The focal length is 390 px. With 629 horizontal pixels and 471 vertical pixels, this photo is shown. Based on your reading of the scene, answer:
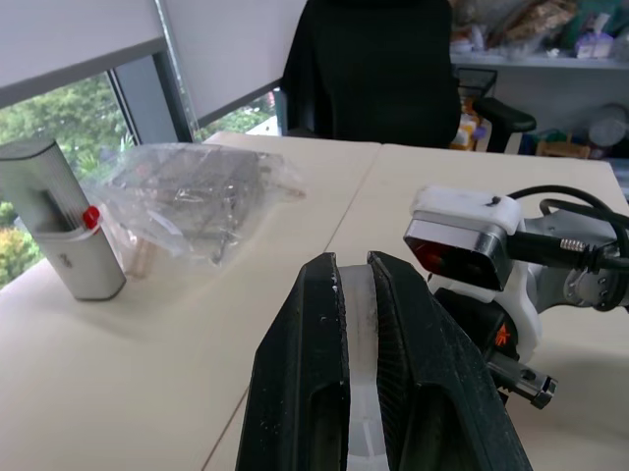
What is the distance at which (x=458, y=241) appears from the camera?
16.0 centimetres

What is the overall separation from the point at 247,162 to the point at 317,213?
0.12 metres

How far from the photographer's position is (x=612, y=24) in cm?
122.5

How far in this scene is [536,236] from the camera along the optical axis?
0.15 metres

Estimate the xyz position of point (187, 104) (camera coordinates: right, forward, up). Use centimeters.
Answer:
(-32.6, 98.3, 34.2)

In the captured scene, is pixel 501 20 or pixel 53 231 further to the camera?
pixel 501 20

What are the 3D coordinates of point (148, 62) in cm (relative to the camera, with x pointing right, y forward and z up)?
(-39.5, 91.2, 42.0)

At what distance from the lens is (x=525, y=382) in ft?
0.57

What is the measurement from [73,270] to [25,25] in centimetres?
48.8

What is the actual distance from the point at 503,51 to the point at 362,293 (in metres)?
1.59

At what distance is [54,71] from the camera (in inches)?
26.31

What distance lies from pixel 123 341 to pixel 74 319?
0.07 meters

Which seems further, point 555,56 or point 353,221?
point 555,56

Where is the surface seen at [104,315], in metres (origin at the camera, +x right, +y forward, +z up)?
(-0.227, 0.415, -0.084)

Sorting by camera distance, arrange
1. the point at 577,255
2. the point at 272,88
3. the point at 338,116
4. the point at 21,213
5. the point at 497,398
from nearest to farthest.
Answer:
the point at 497,398 < the point at 577,255 < the point at 21,213 < the point at 338,116 < the point at 272,88

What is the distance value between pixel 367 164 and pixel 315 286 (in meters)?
0.61

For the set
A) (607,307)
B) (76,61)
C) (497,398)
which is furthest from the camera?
(76,61)

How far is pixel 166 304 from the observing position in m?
0.42

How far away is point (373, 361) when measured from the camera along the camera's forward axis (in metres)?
0.08

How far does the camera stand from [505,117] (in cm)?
101.9

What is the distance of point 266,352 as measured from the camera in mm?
66

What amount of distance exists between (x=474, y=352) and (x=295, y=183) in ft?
1.75

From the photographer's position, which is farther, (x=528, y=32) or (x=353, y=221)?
(x=528, y=32)
